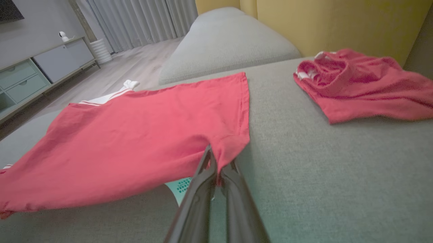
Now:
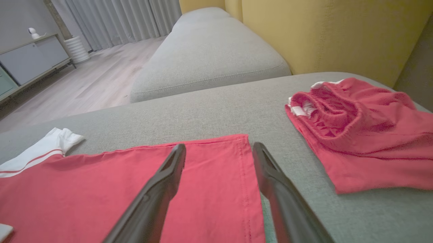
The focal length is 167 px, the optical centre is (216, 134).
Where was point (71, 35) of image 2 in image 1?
[96, 38]
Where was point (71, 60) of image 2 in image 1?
[95, 61]
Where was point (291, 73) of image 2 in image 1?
[302, 57]
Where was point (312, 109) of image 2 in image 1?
[314, 74]
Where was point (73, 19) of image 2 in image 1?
[97, 23]
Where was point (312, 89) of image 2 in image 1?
[315, 59]
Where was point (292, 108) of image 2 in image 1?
[298, 74]
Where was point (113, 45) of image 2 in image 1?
[133, 47]
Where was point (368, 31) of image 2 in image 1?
[371, 17]
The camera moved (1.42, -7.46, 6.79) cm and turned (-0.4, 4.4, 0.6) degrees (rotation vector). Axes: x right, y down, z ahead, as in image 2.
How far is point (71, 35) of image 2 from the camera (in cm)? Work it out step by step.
Match in image 1: (96, 38)
Lens distortion: too large to triangulate
Depth ≈ 263.3 cm
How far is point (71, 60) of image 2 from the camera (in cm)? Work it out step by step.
Match in image 1: (95, 61)
Lens distortion: too large to triangulate
Depth ≈ 242.2 cm
